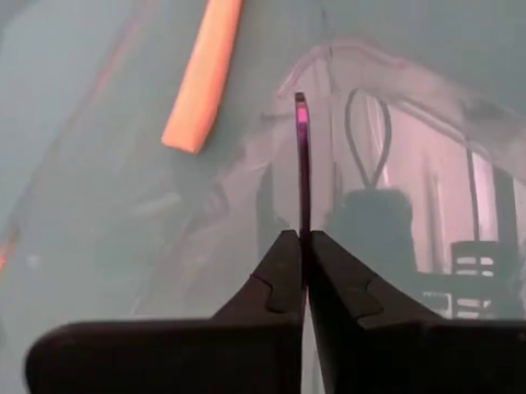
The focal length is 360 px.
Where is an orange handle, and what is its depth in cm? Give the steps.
Pixel: (193, 116)
Endpoints: (188, 67), (225, 80)
Apparent span = √((225 − 188)² + (80 − 67)²) = 39 px
Real span ≈ 1.9 cm
Distance from the camera = focal length × real span / apparent span = 360 × 1.9 / 39 = 17.5 cm
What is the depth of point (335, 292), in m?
0.07
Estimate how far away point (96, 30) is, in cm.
20.2
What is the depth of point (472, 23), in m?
0.15
